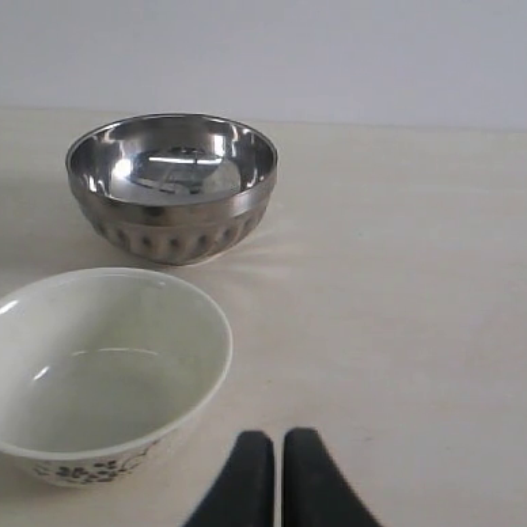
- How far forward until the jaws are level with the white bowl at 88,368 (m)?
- approximately 0.230 m
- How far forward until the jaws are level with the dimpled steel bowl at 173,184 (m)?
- approximately 0.375 m
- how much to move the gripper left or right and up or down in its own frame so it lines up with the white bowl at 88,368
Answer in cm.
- 10.3 cm left / 9.2 cm down
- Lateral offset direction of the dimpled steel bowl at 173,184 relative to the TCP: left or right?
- left
